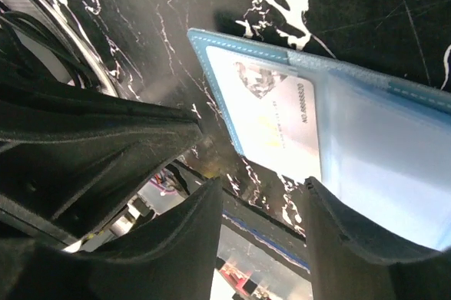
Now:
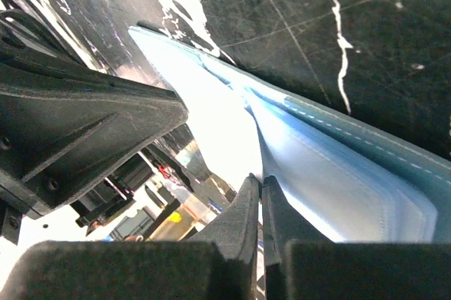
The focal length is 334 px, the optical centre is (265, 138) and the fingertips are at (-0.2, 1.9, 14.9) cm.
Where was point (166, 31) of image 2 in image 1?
[245, 23]
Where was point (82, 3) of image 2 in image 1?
[126, 1]
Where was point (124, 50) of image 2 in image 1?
[167, 46]
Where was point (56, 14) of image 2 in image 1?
[70, 15]
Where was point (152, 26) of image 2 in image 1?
[227, 18]
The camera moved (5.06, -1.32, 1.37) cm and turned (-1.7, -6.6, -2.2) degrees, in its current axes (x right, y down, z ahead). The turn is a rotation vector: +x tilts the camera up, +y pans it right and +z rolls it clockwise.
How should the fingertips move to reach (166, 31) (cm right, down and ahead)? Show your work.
Match in image 1: (245, 23)
Lens distortion: small
Without the rotation = (245, 23) rotated by (1.7, 6.6, 2.2) degrees = (288, 12)
Shift in x = 288 - 166 = 122 px
Pixels from centre = 288 - 265 = 23 px
Depth = (focal length * move right - pixels from centre * move ahead) / shift = (334 * 5.06 - 23 * 1.37) / 122 = (1690.04 - 31.51) / 122 = 1658.53 / 122 = 13.6 cm
Right of the camera = (x - centre x) * depth / focal length = (166 - 265) * 13.6 / 334 = -4.0 cm
Down from the camera = (y - centre y) * depth / focal length = (31 - 138) * 13.6 / 334 = -4.4 cm
From the fingertips = (right, down, depth) - fingertips = (-4.0, -4.4, 13.6) - (-0.2, 1.9, 14.9) = (-3.8, -6.3, -1.3) cm
Between the fingers? no
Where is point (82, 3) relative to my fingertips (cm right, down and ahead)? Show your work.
Match in image 1: (126, 1)
Lens distortion: small
Without the rotation = (126, 1) rotated by (1.7, 6.6, 2.2) degrees = (173, -9)
Shift in x = 173 - 82 = 91 px
Pixels from centre = 173 - 265 = -92 px
Depth = (focal length * move right - pixels from centre * move ahead) / shift = (334 * 5.06 - (-92) * 1.37) / 91 = (1690.04 - (-126.04)) / 91 = 1816.08 / 91 = 20.0 cm
Right of the camera: about -11.1 cm
Down from the camera: about -8.2 cm
From the fingertips = (right, down, depth) - fingertips = (-11.1, -8.2, 20.0) - (-0.2, 1.9, 14.9) = (-10.9, -10.1, 5.1) cm
Between the fingers? no
